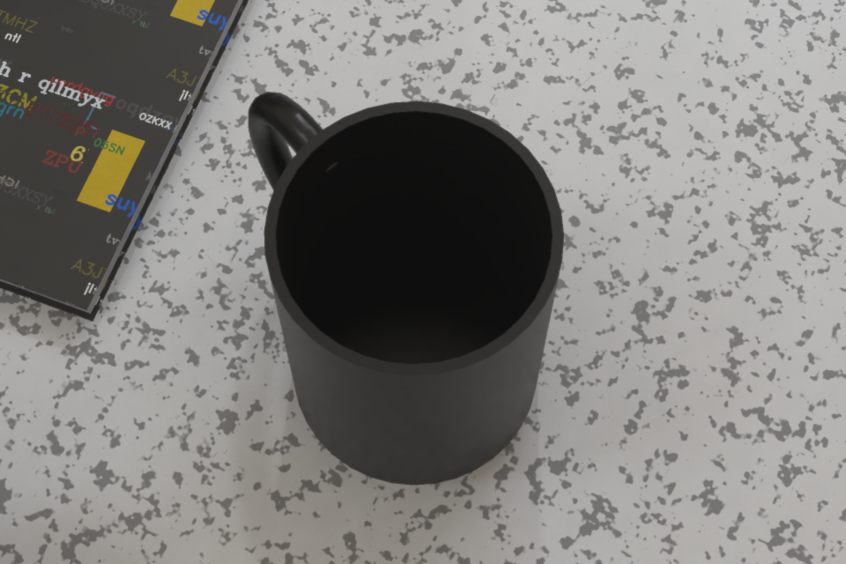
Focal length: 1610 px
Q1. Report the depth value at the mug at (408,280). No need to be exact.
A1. 51 cm, roughly.

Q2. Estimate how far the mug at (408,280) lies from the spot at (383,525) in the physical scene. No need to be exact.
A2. I get 8 cm.

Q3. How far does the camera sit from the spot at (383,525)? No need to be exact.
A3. 49 cm or so.

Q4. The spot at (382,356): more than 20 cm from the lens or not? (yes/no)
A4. Yes.

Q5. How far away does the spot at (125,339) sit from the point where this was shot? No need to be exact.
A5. 51 cm, roughly.

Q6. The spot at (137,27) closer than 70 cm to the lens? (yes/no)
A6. Yes.

